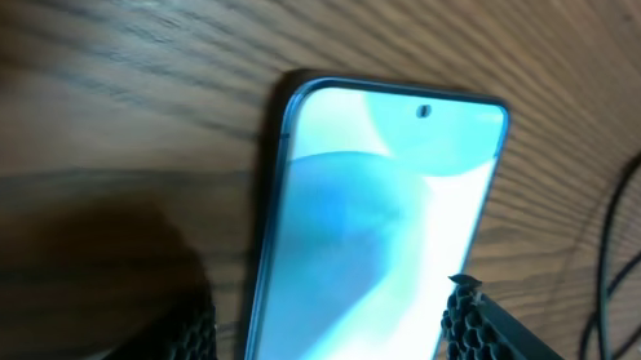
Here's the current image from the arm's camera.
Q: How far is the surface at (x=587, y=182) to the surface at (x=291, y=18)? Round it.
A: 0.17 m.
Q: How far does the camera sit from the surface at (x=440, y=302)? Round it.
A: 0.14 m.
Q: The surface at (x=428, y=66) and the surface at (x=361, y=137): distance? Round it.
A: 0.03 m.
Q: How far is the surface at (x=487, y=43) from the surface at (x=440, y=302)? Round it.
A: 0.08 m.
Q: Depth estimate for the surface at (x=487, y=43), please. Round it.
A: 0.12 m.
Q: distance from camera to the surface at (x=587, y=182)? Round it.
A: 0.19 m.
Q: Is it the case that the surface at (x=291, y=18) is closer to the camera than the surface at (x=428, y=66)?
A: Yes.
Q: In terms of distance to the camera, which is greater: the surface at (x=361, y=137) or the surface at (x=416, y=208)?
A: The surface at (x=416, y=208).
